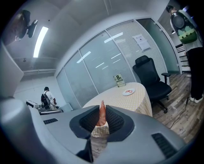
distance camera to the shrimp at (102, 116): 9.9 centimeters
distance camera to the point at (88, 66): 140.1 centimeters
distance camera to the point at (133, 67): 98.2 centimeters
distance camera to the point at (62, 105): 193.7 centimeters
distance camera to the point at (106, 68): 125.0 centimeters
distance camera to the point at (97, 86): 141.0 centimeters
